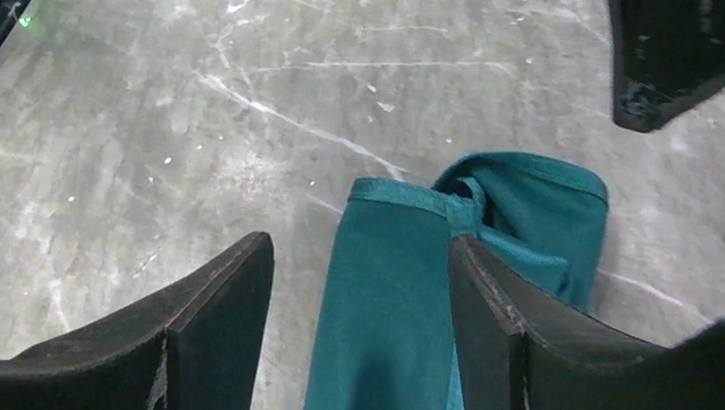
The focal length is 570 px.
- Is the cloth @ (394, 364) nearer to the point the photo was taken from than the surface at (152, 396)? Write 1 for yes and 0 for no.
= 0
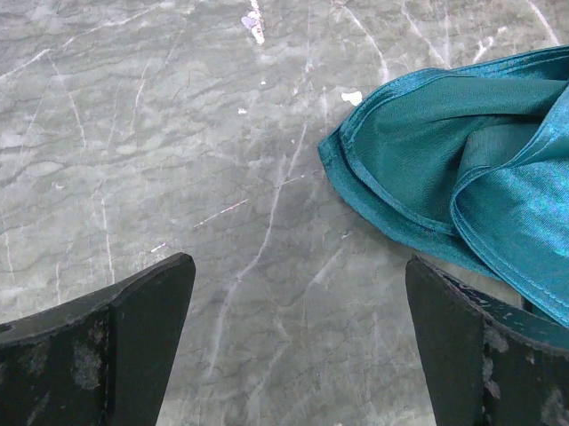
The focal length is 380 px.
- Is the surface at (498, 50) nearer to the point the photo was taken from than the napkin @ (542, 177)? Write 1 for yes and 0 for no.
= 0
